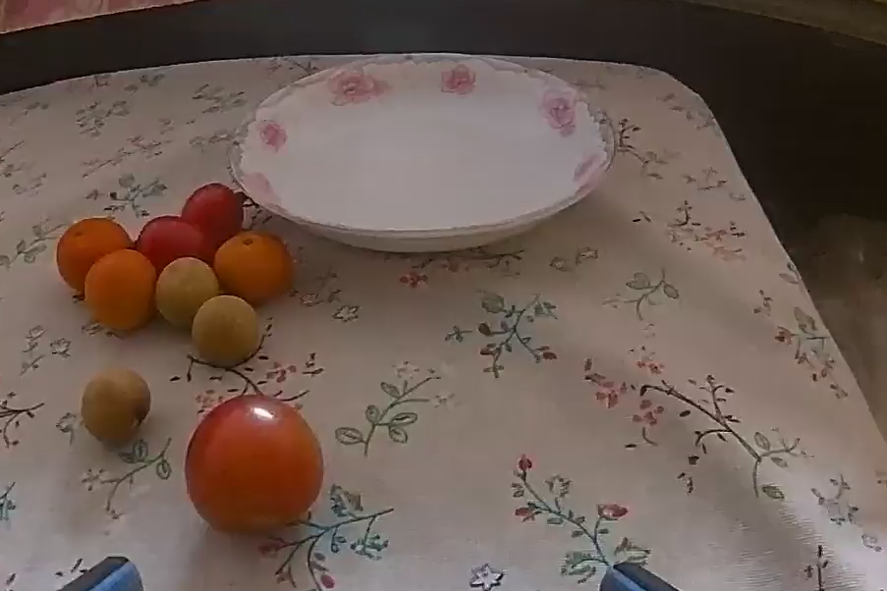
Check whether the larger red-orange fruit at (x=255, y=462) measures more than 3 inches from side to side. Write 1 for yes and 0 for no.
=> 0
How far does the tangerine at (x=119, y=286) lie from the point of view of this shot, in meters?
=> I'd say 0.286 meters.
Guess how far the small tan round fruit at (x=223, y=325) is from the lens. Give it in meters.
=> Its depth is about 0.275 meters.
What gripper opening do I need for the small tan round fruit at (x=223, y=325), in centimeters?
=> About 2.7 centimeters.
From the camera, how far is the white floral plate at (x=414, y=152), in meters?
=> Estimated at 0.368 meters.
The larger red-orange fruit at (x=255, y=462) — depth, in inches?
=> Somewhere near 8.3 inches.
